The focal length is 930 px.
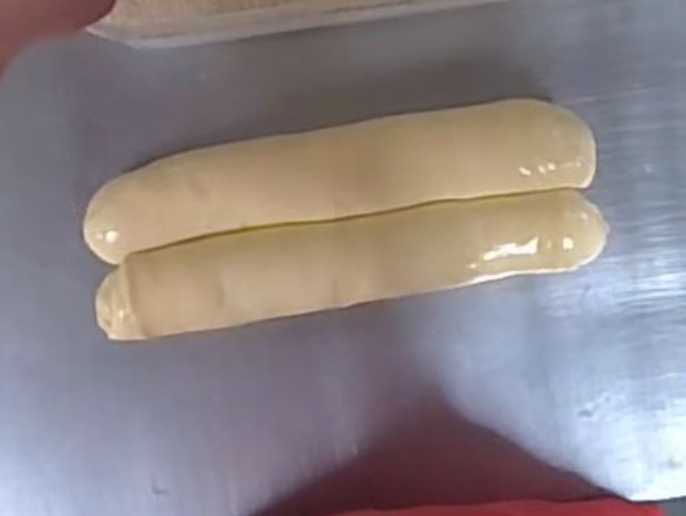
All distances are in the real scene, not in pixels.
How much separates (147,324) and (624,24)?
0.345 meters

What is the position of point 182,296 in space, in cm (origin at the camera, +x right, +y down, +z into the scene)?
(-9.5, 2.3, 54.8)

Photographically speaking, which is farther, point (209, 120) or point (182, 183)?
point (209, 120)

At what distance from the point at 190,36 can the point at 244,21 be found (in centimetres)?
3.2

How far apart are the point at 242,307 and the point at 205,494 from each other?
13.7cm

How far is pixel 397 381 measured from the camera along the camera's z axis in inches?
23.89

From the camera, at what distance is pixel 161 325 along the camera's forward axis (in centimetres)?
55.4

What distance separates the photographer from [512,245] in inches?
22.12

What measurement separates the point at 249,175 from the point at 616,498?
1.038 feet

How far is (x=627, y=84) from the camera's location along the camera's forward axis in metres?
0.594

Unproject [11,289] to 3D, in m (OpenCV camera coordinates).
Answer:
(-0.217, 0.021, 0.601)

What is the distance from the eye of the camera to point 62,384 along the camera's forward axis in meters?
0.608

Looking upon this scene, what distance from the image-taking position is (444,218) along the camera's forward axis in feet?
1.832

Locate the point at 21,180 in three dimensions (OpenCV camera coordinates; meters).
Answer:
(-0.208, -0.050, 0.594)

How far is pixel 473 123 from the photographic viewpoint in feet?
1.801

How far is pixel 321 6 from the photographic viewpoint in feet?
1.702

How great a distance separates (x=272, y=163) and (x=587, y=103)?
0.206 m

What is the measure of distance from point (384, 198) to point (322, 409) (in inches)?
5.84

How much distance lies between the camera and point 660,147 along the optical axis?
596 mm

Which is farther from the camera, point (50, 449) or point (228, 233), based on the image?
point (50, 449)
